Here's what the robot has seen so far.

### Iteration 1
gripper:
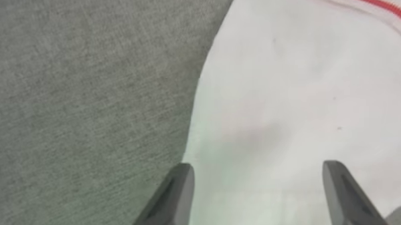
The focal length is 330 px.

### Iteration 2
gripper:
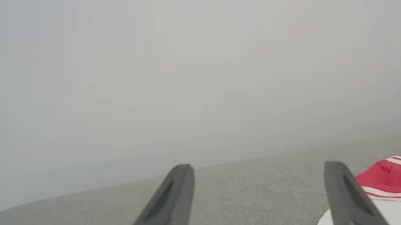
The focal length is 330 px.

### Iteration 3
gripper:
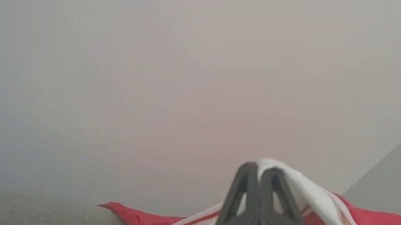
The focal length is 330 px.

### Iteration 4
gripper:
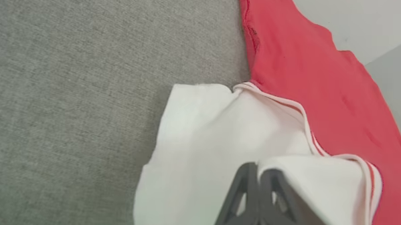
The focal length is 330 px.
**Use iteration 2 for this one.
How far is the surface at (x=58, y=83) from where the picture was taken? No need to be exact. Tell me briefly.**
About 53 cm.

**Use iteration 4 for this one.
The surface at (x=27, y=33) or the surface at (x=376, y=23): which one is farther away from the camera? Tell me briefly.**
I'd go with the surface at (x=376, y=23).

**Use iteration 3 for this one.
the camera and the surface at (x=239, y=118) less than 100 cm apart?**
yes

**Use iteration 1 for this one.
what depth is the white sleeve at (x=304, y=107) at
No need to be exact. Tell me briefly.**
It's about 15 cm away.

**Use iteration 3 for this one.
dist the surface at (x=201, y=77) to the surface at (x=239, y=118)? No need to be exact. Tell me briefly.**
I'd say 9 cm.

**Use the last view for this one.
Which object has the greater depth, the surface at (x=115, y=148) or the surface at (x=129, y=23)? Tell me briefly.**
That would be the surface at (x=129, y=23).

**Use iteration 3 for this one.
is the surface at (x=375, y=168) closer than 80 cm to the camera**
yes

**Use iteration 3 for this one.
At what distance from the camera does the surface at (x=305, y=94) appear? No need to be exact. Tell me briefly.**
Estimated at 46 cm.

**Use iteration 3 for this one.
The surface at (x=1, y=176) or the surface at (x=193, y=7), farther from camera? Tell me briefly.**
The surface at (x=1, y=176) is deeper.

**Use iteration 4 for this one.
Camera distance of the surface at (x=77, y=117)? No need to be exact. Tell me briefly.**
Close to 17 cm.

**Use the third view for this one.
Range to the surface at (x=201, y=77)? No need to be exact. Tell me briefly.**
Approximately 42 cm.

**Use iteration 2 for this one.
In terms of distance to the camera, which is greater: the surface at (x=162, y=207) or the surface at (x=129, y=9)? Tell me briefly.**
That would be the surface at (x=129, y=9).

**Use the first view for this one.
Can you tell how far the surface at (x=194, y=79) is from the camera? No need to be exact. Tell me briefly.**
That's 16 cm.

